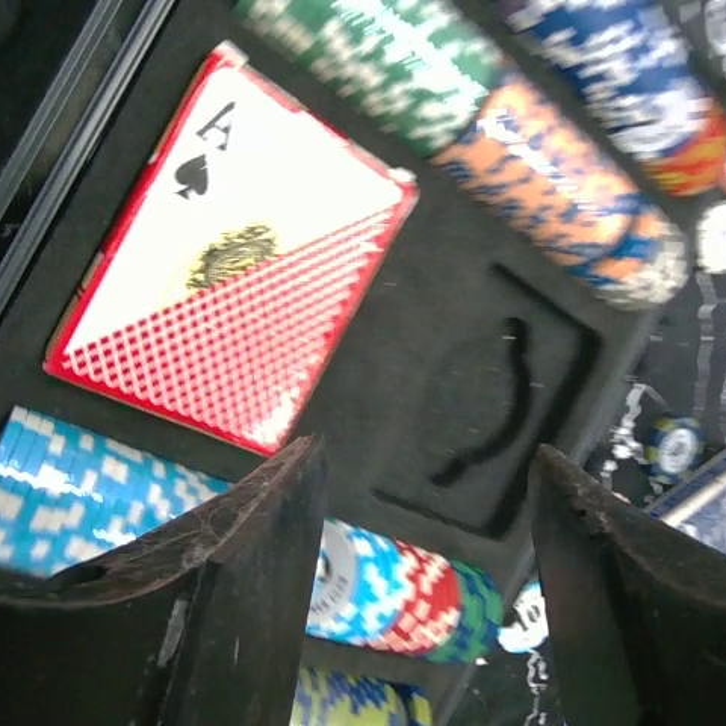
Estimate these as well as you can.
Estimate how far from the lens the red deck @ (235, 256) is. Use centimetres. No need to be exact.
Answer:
17 cm.
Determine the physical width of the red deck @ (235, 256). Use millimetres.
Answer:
64 mm.
